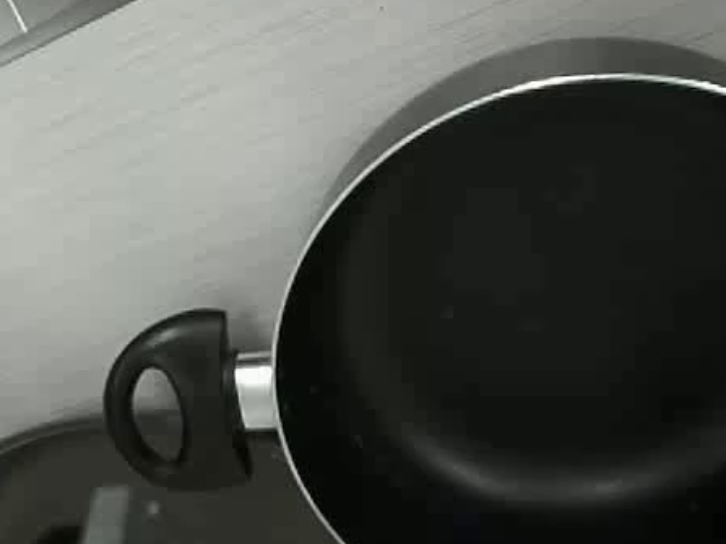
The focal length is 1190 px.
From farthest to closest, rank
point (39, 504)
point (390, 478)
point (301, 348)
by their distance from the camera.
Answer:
1. point (39, 504)
2. point (390, 478)
3. point (301, 348)

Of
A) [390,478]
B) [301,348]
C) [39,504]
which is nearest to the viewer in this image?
[301,348]

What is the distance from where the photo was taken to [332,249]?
1.766 feet

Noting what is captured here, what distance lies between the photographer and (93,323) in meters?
0.604

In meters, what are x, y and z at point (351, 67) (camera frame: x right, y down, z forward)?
(-0.006, -0.090, 0.545)

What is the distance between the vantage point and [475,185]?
0.554m

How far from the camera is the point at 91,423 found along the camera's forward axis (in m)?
0.598

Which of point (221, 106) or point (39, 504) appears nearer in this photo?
point (221, 106)

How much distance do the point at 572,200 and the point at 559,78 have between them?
11.8 cm

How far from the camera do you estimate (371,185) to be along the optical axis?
21.31 inches

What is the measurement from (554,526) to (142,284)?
0.238 meters

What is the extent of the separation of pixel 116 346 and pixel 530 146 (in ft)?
0.753

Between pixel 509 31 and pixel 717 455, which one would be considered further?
pixel 717 455

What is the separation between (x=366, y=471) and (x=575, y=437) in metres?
0.108

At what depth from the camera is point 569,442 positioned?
59.8cm

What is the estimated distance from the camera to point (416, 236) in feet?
1.854

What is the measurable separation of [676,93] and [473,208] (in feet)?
0.321

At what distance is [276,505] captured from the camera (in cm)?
62.7

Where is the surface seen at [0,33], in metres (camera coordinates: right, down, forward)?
(-0.179, -0.117, 0.589)

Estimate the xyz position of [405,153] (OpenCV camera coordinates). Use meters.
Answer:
(0.018, -0.052, 0.548)

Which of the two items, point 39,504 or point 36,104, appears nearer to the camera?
point 36,104

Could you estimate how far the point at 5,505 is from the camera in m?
0.644

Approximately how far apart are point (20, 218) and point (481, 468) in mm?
263
